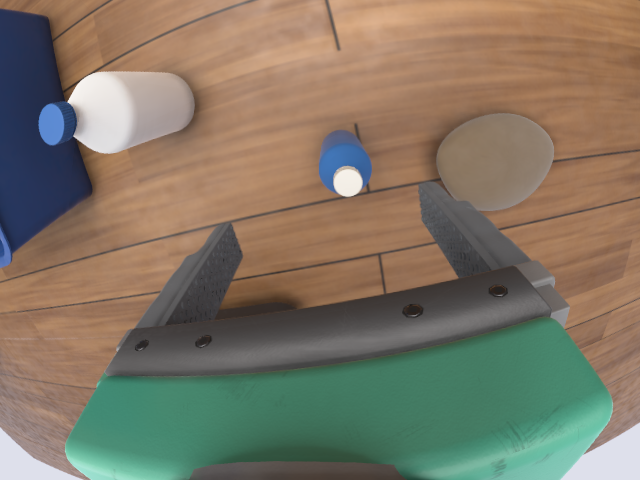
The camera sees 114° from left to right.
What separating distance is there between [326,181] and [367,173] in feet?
0.17

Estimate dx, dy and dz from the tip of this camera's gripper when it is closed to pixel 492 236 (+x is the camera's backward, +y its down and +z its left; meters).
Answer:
(0.080, 0.010, -0.059)

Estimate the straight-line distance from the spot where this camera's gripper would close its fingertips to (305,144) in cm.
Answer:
39.2

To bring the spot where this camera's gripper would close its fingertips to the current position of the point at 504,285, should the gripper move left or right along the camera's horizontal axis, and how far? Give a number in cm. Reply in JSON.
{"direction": "right", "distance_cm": 3.9}

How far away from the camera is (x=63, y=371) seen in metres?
0.91

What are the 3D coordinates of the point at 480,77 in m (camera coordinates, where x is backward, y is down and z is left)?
(-0.473, -0.291, -0.288)

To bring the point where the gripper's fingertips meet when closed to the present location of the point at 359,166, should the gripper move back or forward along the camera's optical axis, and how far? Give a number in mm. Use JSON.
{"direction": "forward", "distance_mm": 190}

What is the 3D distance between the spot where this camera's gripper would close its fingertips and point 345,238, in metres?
0.44

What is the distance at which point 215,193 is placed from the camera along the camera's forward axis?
0.59m

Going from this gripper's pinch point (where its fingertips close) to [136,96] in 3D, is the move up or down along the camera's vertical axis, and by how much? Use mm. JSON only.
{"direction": "up", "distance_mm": 171}

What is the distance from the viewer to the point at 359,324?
67 millimetres

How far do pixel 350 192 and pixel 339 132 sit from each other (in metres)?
0.18

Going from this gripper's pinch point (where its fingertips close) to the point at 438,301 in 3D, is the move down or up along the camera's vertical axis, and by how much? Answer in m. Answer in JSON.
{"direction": "down", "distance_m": 0.025}

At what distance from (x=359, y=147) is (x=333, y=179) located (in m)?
0.06

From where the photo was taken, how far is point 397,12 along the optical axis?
1.421 ft

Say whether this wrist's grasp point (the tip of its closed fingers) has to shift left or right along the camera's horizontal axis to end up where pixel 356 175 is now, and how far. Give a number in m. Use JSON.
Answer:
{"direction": "right", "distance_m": 0.036}

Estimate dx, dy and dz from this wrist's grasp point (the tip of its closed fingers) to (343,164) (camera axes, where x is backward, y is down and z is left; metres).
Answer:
(-0.184, -0.078, -0.024)

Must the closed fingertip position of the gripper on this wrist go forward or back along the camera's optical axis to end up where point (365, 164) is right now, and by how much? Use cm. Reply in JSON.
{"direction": "forward", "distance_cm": 20.1}

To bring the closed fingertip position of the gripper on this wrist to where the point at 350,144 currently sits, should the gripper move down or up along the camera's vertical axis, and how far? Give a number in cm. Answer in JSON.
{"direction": "up", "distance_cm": 10.9}

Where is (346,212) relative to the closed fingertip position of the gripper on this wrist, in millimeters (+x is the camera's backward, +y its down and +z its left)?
(-413, -41, -46)
